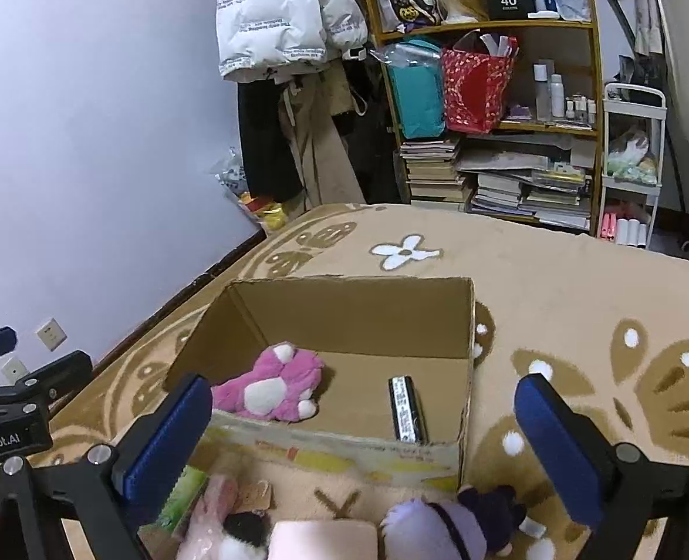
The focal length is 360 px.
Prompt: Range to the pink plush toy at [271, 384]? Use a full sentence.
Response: Measured from the camera, the pink plush toy at [271, 384] is 32.7 centimetres away.

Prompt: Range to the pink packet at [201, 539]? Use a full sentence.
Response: Measured from the camera, the pink packet at [201, 539] is 22.0 centimetres away.

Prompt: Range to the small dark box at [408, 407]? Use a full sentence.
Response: Measured from the camera, the small dark box at [408, 407] is 27.1 centimetres away.

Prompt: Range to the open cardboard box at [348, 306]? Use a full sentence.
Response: Measured from the camera, the open cardboard box at [348, 306] is 34.3 centimetres away.

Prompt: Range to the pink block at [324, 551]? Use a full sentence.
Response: Measured from the camera, the pink block at [324, 551] is 19.6 centimetres away.

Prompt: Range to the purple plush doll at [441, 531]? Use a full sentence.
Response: Measured from the camera, the purple plush doll at [441, 531] is 19.2 centimetres away.

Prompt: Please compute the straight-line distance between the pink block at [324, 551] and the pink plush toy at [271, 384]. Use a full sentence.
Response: distance from the pink block at [324, 551] to the pink plush toy at [271, 384] is roughly 16.6 centimetres

